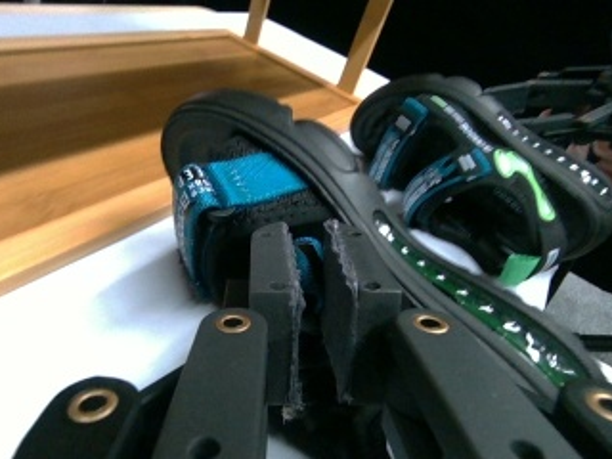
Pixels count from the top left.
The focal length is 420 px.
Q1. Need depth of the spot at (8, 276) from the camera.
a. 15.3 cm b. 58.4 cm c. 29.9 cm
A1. a

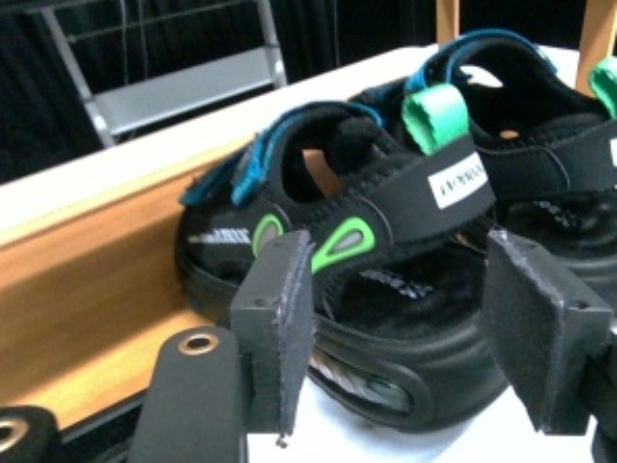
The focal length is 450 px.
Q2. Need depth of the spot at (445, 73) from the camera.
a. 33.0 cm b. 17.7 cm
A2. b

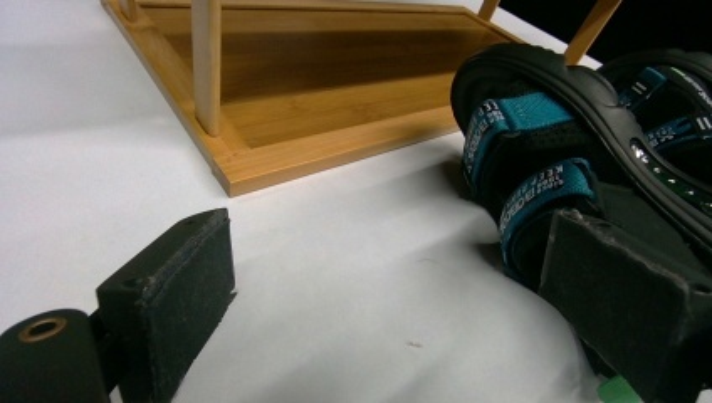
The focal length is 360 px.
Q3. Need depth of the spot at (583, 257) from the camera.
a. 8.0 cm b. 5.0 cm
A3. a

